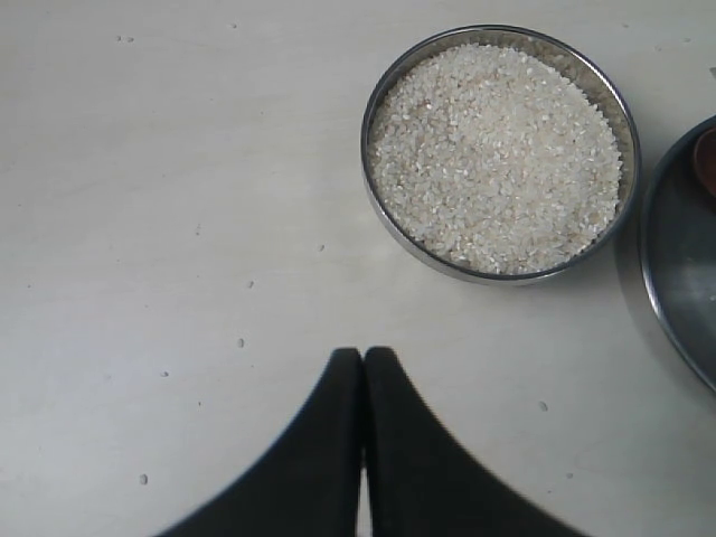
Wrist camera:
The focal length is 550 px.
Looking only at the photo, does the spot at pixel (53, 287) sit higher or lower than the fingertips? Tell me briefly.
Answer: In the photo, the spot at pixel (53, 287) appears higher than the fingertips.
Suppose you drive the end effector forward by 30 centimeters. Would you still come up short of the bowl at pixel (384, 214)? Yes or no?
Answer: No
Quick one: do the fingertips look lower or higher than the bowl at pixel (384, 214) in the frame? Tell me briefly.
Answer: In the frame, the fingertips appear lower than the bowl at pixel (384, 214).
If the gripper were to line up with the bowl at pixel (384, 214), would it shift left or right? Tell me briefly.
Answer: Right, judging by the image.
